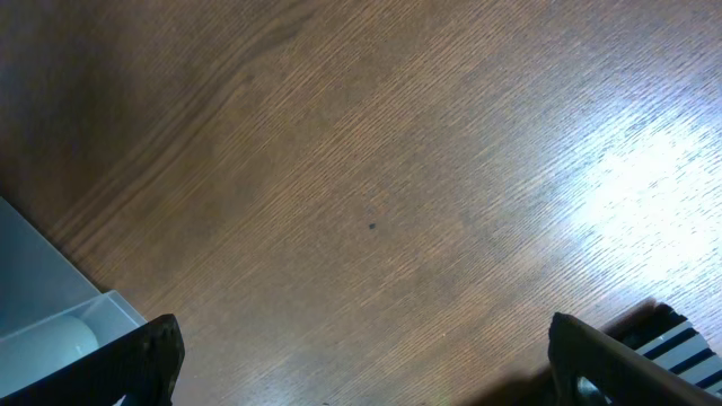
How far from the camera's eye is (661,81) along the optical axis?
0.235m

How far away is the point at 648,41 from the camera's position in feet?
0.760

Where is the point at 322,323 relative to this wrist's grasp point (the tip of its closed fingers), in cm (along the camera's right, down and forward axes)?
(-2.9, 6.3, 20.1)

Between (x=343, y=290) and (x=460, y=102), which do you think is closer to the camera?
(x=460, y=102)

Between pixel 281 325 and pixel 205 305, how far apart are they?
66 millimetres

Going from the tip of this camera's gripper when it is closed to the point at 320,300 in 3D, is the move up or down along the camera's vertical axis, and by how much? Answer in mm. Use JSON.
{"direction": "down", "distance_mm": 44}

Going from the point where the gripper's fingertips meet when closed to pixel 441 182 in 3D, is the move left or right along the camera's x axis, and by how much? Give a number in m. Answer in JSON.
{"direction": "right", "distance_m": 0.060}

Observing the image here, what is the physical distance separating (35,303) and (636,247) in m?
0.489

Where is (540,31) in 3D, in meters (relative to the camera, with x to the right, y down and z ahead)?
(0.119, -0.111, 0.236)

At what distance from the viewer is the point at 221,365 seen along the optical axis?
12.36 inches

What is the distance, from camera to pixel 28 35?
270 mm

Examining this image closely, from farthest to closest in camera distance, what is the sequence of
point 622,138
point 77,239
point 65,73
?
point 77,239
point 65,73
point 622,138

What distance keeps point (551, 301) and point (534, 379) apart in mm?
68

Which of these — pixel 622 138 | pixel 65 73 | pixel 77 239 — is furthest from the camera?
pixel 77 239

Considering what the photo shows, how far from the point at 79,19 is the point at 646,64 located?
15.48 inches

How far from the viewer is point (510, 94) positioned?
0.807 feet

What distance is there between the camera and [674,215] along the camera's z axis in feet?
0.827

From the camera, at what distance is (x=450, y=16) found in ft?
0.786

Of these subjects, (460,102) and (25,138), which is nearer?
(460,102)

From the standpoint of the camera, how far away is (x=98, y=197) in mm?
292

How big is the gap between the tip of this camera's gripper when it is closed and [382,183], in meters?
0.180

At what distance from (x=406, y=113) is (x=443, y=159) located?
0.042 m

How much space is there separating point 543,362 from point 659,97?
20.7 centimetres

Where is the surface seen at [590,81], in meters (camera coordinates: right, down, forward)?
(0.154, -0.079, 0.240)

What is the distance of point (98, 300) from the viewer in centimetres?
31.1

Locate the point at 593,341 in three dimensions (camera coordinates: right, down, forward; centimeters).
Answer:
(4.9, 2.9, 7.6)

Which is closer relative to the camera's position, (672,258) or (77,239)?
(672,258)
